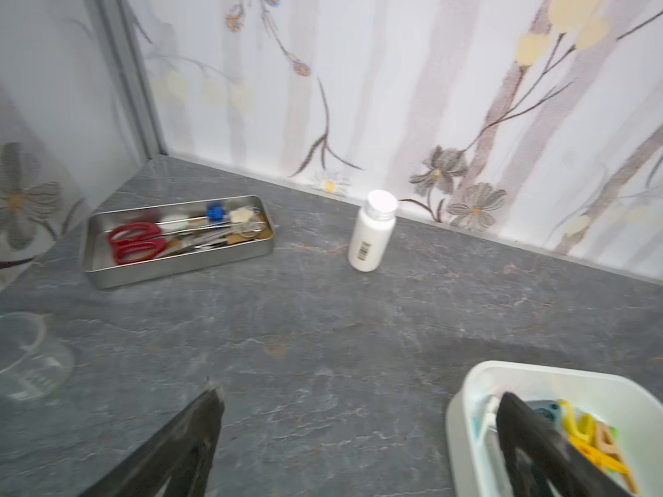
[request] Where along the depth axis is the white bottle at (372, 232), counting from the camera? Round it. Write numbers in words.
[reply] thirty-five centimetres
[request] Work out how far point (572, 187) is from the camera's viewpoint. Round it. Write numbers in words.
[reply] forty-five centimetres
[request] Give me the range from the camera to the box at (553, 370). Round it. Write numbers in words.
[reply] twenty-seven centimetres
[request] How far would I have to move to get from point (431, 96) to the box at (553, 370) in a straight line? Round it. Write numbers in words.
[reply] thirty-seven centimetres
[request] distance from camera to the grey metal tray at (182, 269)? Round it. Write numbers in words.
[reply] thirty-five centimetres
